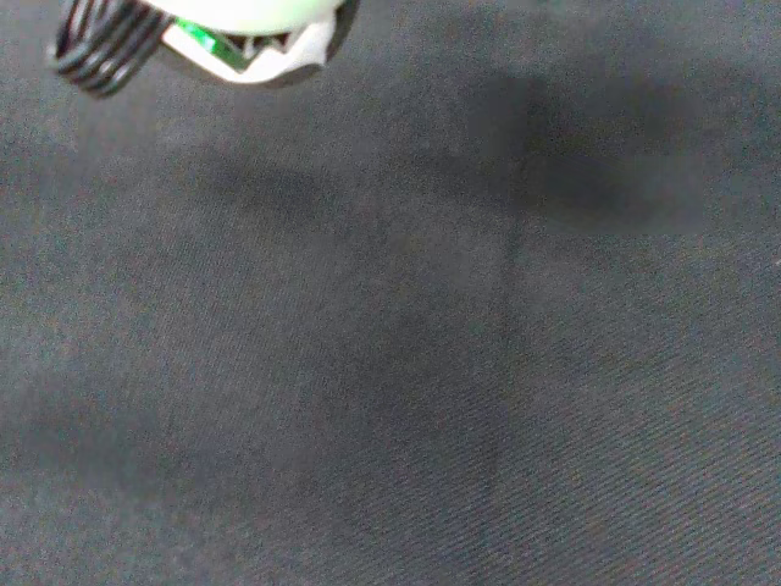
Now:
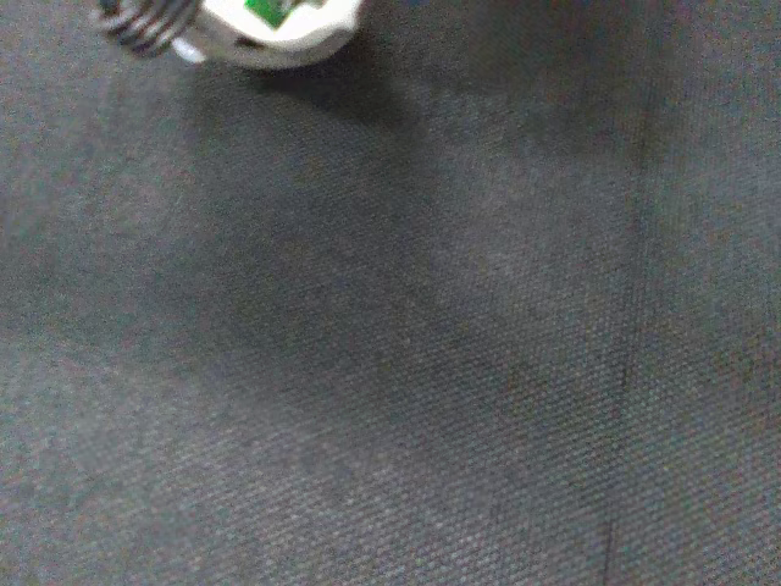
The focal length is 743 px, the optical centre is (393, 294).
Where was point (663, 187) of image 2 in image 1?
[526, 293]
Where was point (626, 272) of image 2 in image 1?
[497, 368]
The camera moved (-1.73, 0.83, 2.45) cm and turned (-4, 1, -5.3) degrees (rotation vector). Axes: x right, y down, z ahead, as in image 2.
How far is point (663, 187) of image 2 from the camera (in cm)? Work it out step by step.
Match in image 1: (526, 293)
Lens distortion: small
Corrected for the turn = (526, 293) rotated by (4, -1, 5.3) degrees = (515, 253)
Disparity in x = 515 - 663 = -148 px
Pixels from centre = 515 - 393 = 122 px
Depth = (focal length * move right - pixels from centre * move ahead) / disparity = (743 * (-1.73) - 122 * 2.45) / (-148) = (-1285.39 - 298.9) / (-148) = -1584.29 / (-148) = 10.7 cm
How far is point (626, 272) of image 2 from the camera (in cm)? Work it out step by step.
Match in image 1: (497, 368)
Lens distortion: small
Corrected for the turn = (497, 368) rotated by (4, -1, 5.3) degrees = (479, 324)
Disparity in x = 479 - 626 = -147 px
Pixels from centre = 479 - 393 = 86 px
Depth = (focal length * move right - pixels from centre * move ahead) / disparity = (743 * (-1.73) - 86 * 2.45) / (-147) = (-1285.39 - 210.7) / (-147) = -1496.09 / (-147) = 10.2 cm
